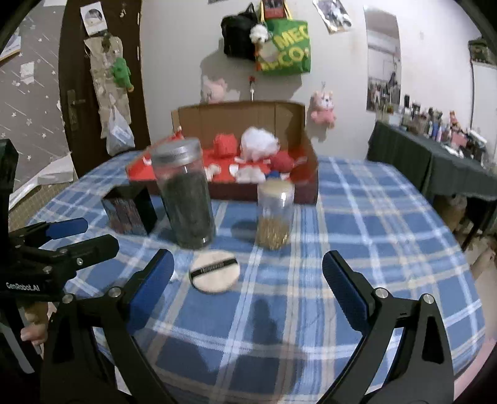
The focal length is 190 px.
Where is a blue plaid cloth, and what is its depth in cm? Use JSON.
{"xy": [276, 338], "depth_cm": 13.3}
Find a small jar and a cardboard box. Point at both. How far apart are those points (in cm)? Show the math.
Small jar: at (176, 162), depth ≈ 17.1 cm
Cardboard box: at (282, 118), depth ≈ 46.9 cm
Gap across the image ≈ 23.7 cm
Depth gap = 46.9 − 17.1 = 29.8 cm
Total distance = √(gap across the image² + depth gap²) = √(23.7² + 29.8²) = 38.1 cm
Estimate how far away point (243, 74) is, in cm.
112.8
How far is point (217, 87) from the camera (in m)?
1.149
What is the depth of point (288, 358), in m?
0.115
